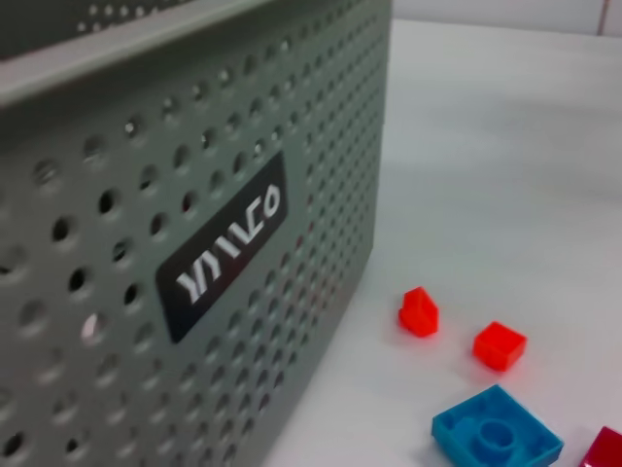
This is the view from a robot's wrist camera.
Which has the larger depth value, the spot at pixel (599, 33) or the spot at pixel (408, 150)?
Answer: spot at pixel (599, 33)
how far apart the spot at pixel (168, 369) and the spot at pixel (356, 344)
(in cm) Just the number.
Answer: 14.1
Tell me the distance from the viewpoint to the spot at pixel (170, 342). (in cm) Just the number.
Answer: 12.8
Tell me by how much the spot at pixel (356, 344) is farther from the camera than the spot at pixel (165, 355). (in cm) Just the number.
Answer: 13.2
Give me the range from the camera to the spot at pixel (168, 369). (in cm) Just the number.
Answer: 13.0
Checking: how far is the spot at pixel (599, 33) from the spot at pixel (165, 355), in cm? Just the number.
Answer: 73.5
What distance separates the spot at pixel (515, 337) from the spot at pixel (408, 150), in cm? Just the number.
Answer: 21.3
